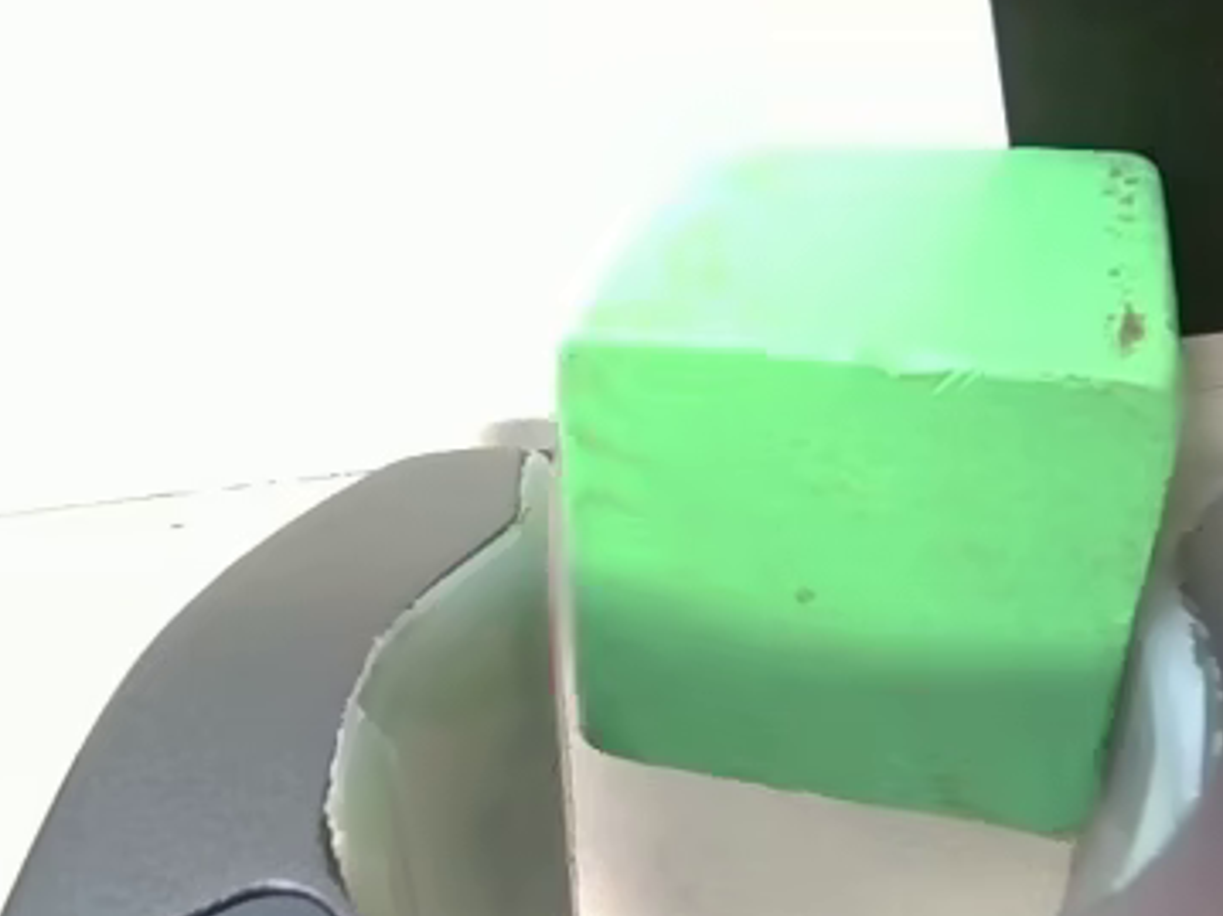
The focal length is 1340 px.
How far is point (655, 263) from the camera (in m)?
0.097
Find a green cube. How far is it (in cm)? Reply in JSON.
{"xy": [870, 383], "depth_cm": 8.5}
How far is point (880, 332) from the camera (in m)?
0.087
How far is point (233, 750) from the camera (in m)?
0.084
